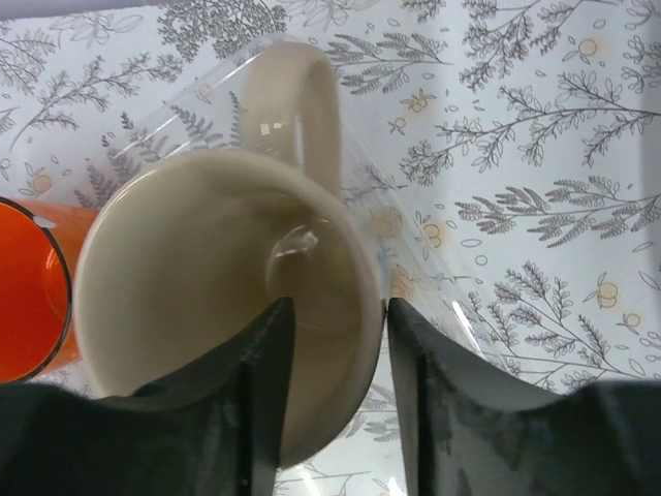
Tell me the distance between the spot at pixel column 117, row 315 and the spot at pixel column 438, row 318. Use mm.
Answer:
From the spot at pixel column 117, row 315 to the spot at pixel column 438, row 318 it is 173 mm.
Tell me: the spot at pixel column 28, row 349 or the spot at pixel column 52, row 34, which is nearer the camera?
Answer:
Out of the spot at pixel column 28, row 349 and the spot at pixel column 52, row 34, closest to the camera is the spot at pixel column 28, row 349.
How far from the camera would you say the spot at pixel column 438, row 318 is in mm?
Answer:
The spot at pixel column 438, row 318 is at a depth of 253 mm.
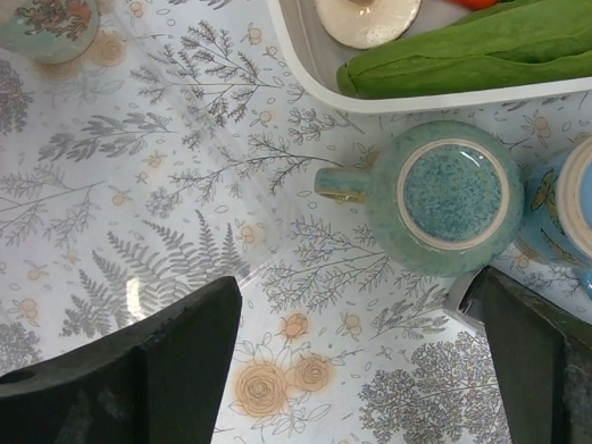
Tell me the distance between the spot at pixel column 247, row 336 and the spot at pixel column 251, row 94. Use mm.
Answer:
From the spot at pixel column 247, row 336 to the spot at pixel column 251, row 94 it is 194 mm.
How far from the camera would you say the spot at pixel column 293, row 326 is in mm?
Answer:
The spot at pixel column 293, row 326 is at a depth of 392 mm.
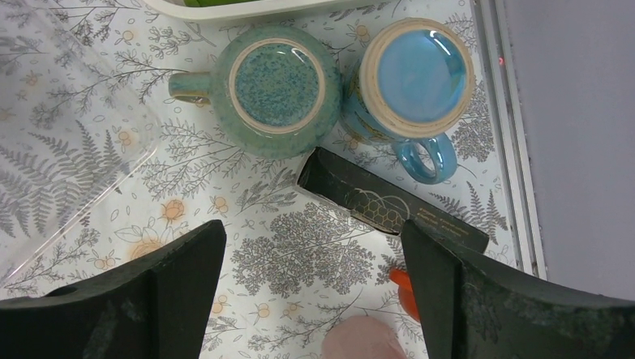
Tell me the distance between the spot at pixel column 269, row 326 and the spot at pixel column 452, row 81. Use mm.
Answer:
From the spot at pixel column 269, row 326 to the spot at pixel column 452, row 81 it is 285 mm.
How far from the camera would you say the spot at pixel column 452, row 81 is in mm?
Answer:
The spot at pixel column 452, row 81 is at a depth of 245 mm.
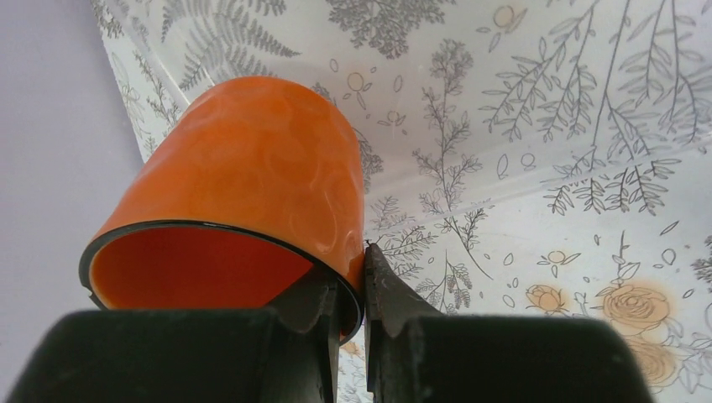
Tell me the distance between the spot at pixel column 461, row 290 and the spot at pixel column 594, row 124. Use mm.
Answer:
From the spot at pixel column 461, row 290 to the spot at pixel column 594, row 124 it is 120 mm.
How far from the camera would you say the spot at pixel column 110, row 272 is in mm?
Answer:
The spot at pixel column 110, row 272 is at a depth of 115 mm.
